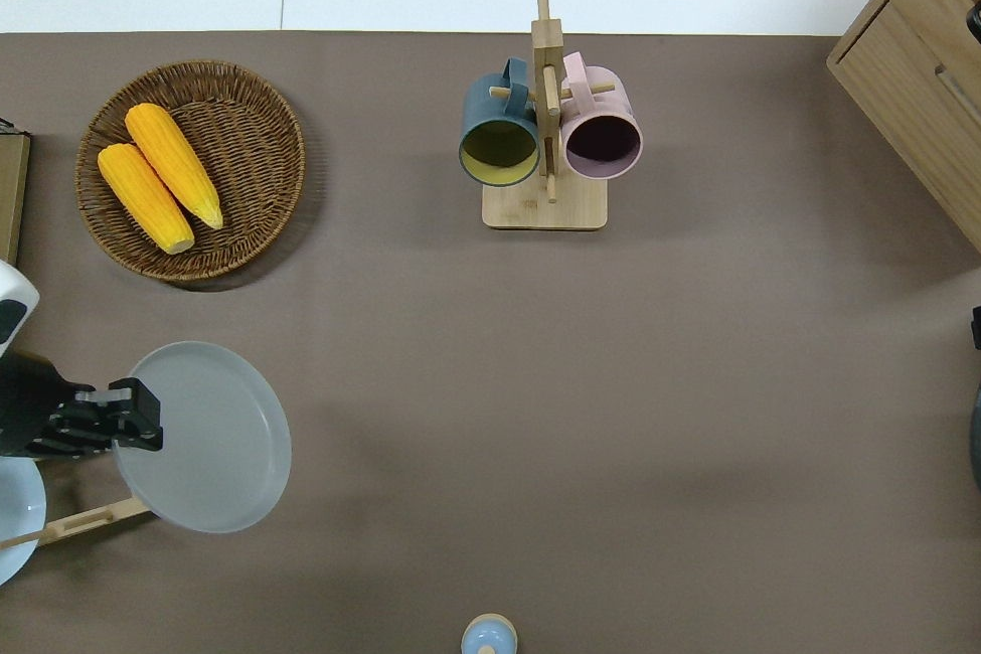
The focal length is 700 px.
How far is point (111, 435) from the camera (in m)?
0.559
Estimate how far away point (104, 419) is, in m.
0.548
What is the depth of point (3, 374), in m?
0.471
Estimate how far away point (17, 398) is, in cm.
47.7
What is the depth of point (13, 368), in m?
0.479
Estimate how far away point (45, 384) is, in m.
0.498
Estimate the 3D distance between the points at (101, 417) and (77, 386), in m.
0.032
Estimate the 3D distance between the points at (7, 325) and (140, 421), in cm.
13.3
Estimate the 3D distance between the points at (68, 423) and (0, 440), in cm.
5.0
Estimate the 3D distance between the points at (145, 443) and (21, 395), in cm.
13.7
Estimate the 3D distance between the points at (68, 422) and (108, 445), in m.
0.065
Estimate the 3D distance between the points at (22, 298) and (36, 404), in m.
0.083
